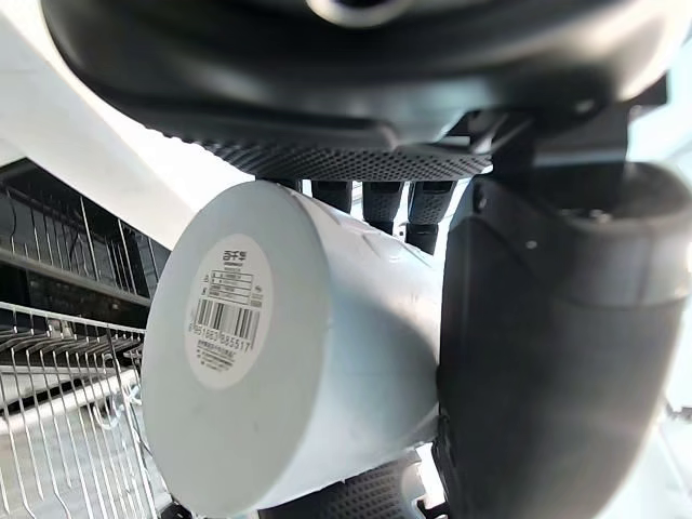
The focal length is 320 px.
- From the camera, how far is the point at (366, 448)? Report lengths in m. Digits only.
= 0.060
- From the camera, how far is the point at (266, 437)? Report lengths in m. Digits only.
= 0.055
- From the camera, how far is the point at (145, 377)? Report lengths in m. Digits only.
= 0.083
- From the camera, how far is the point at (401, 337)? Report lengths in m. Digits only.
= 0.065
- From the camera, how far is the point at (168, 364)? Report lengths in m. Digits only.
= 0.077
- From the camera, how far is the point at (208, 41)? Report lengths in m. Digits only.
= 0.041
